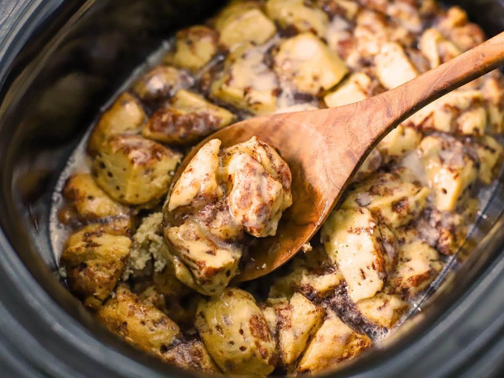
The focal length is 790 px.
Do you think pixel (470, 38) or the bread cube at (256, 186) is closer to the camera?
the bread cube at (256, 186)
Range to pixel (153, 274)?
13.9in
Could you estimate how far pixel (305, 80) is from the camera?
14.8in
